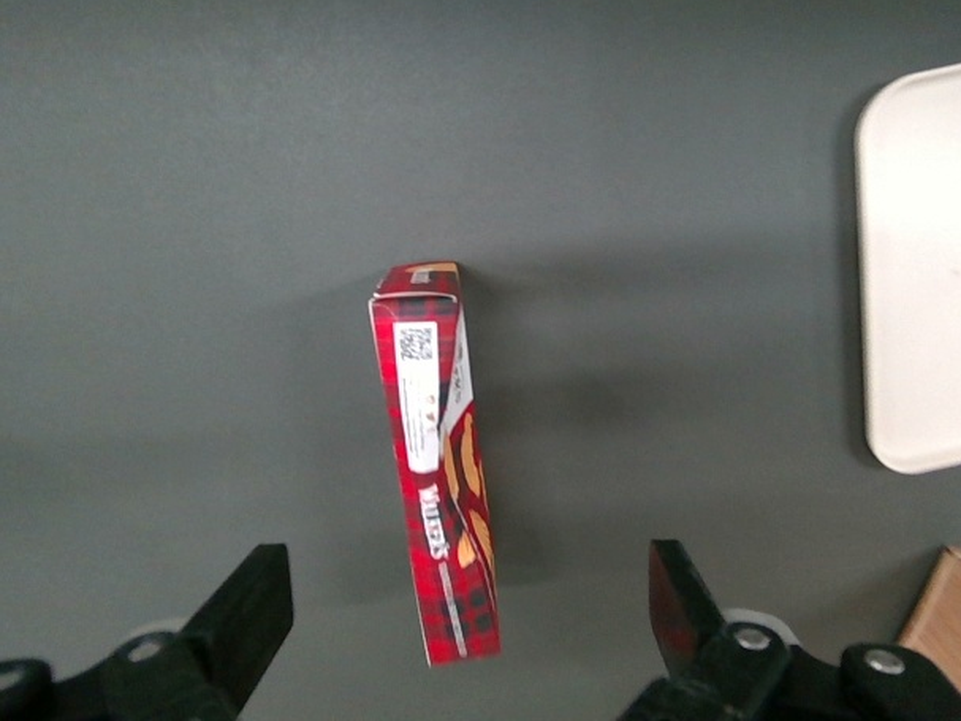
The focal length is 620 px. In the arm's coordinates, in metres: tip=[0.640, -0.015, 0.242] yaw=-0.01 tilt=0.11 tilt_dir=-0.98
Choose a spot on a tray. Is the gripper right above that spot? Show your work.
Tray: at (934, 262)
Where the gripper would land: (465, 336)
Offset right in the image ~ 0.305 m
Offset up in the image ~ 0.041 m
Image right, in the arm's axes = (cos(yaw), sin(yaw)) = (cos(-0.01), sin(-0.01)) = (1.000, -0.010)
Image up, in the arm's axes = (-sin(yaw), cos(yaw)) = (0.010, 1.000)
Move = offset right * image right + offset up * image up = 0.305 * (1.000, -0.010) + 0.041 * (0.010, 1.000) = (0.305, 0.038) m
Target = tip + move = (0.640, -0.015) + (0.305, 0.038) = (0.945, 0.023) m
Length of the move = sqrt(0.305**2 + 0.038**2) = 0.307 m
Lined up (within 0.02 m)? 0.307 >= 0.02, so no
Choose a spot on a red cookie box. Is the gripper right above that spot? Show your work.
Red cookie box: at (439, 466)
Where the gripper would land: (465, 336)
Offset right in the image ~ -0.014 m
Offset up in the image ~ -0.039 m
Image right, in the arm's axes = (cos(yaw), sin(yaw)) = (cos(-0.01), sin(-0.01)) = (1.000, -0.010)
Image up, in the arm's axes = (-sin(yaw), cos(yaw)) = (0.010, 1.000)
Move = offset right * image right + offset up * image up = -0.014 * (1.000, -0.010) + (-0.039) * (0.010, 1.000) = (-0.014, -0.039) m
Target = tip + move = (0.640, -0.015) + (-0.014, -0.039) = (0.626, -0.054) m
Length of the move = sqrt((-0.014)**2 + (-0.039)**2) = 0.041 m
Lined up (within 0.02 m)? 0.041 >= 0.02, so no
